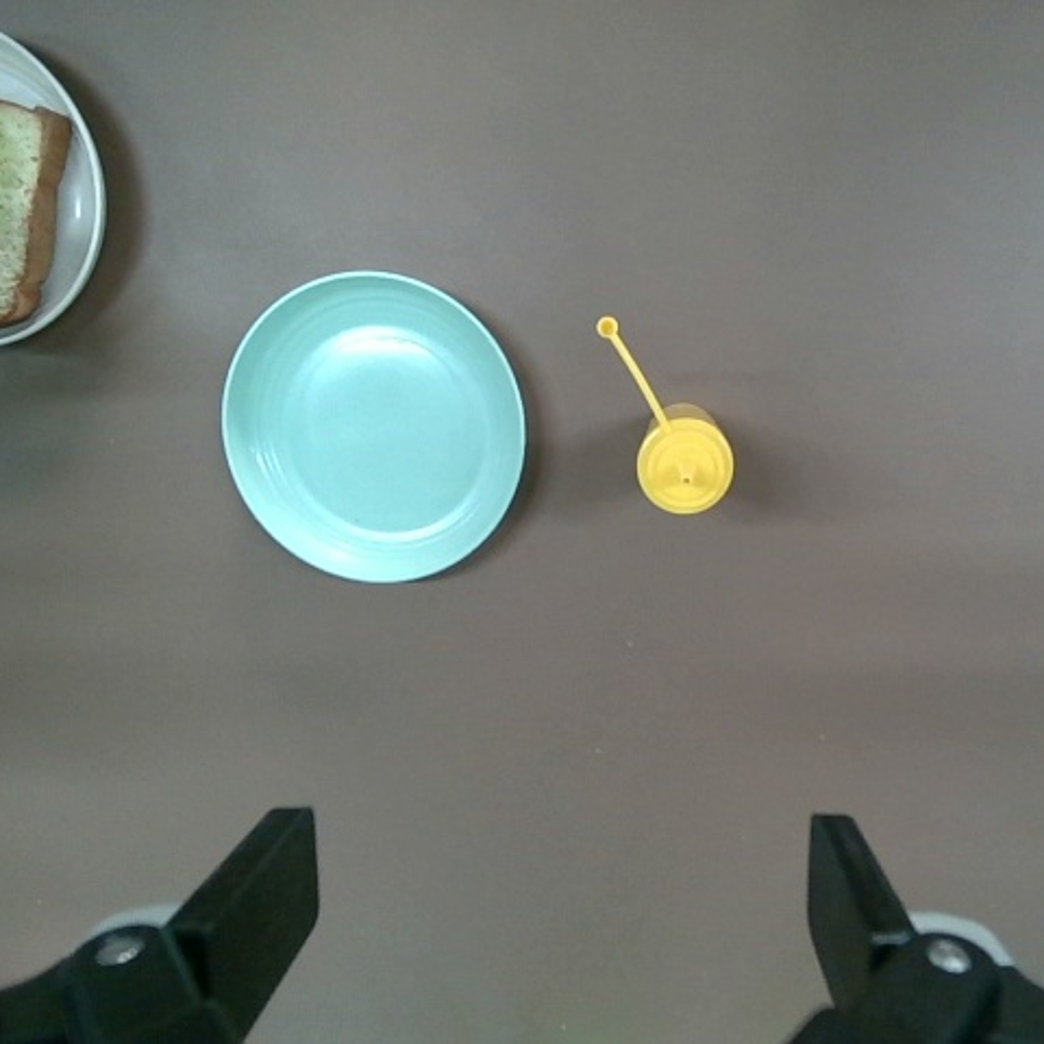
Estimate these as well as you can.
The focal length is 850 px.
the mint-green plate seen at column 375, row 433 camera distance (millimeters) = 561
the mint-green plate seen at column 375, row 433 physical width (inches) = 8
